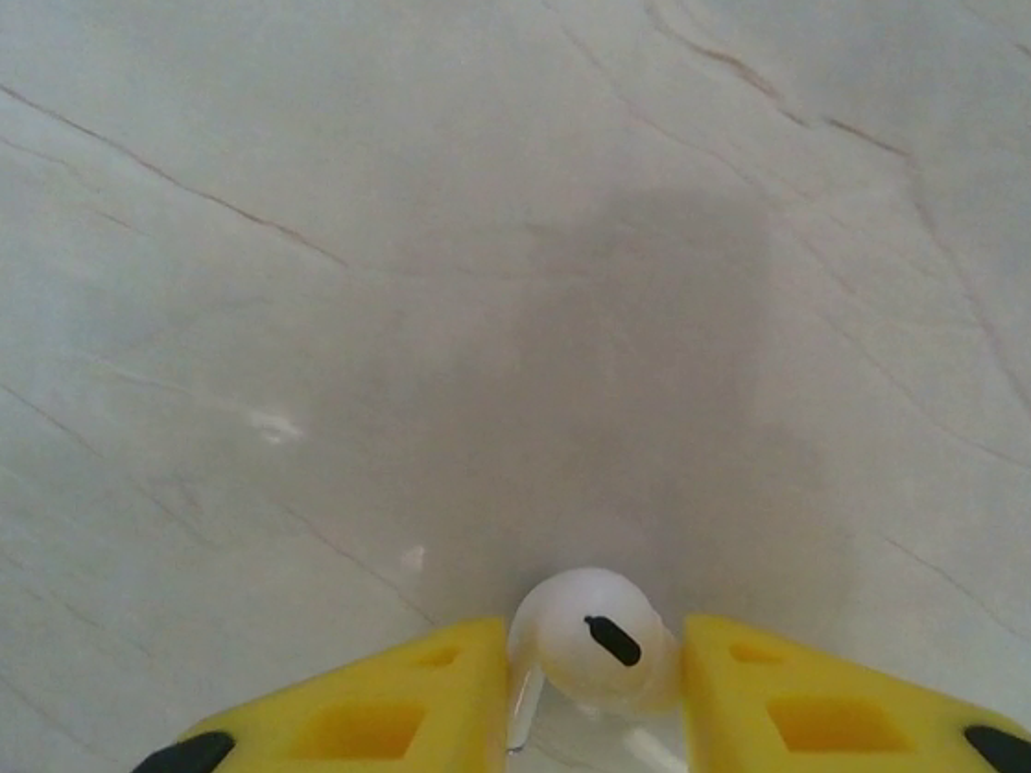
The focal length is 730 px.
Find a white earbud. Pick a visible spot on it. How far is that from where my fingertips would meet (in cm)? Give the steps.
Where the fingertips would meet: at (593, 654), depth ~ 9.3 cm
White earbud: at (587, 633), depth ~ 8.7 cm
Ahead = object depth - fingertip depth = 8.7 - 9.3 = -0.6 cm
Right of the fingertips ~ -0.1 cm
Down from the fingertips ~ -0.5 cm
Total distance = sqrt(ahead**2 + right**2 + down**2) = sqrt((-0.6)**2 + (-0.1)**2 + (-0.5)**2) = 0.8 cm
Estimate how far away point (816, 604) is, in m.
0.095
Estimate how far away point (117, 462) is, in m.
0.101
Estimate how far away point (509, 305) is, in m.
0.093
